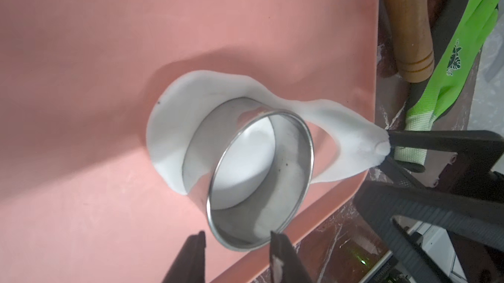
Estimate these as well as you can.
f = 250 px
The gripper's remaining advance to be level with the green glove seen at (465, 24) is 22.2 centimeters.
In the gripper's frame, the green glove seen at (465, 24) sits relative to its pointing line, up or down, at 3.9 centimeters up.
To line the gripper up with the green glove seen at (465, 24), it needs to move 25.3 centimeters to the right.
